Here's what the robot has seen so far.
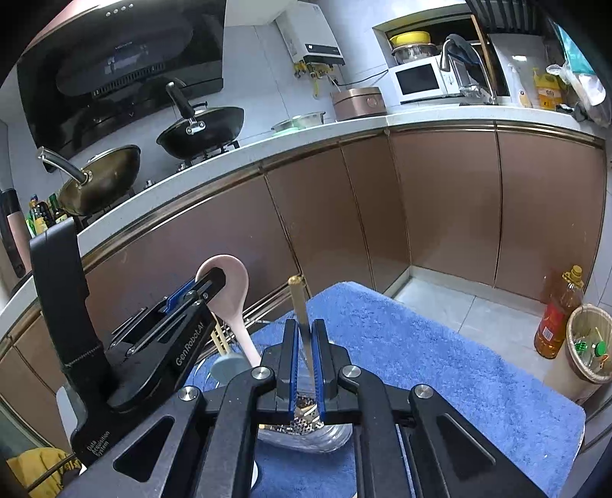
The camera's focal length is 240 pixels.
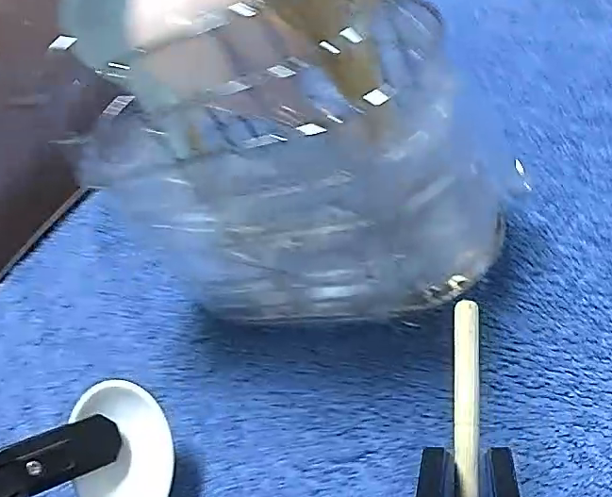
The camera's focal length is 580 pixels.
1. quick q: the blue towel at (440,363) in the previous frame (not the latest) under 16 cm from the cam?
No.
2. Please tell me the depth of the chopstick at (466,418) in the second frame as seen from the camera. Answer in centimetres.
12.1 cm.
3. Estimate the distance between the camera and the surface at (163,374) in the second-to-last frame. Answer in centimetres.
8.2 cm.
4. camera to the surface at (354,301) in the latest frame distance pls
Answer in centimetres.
21.4 cm.
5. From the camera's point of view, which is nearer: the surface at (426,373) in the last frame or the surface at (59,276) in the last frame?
The surface at (426,373) in the last frame.
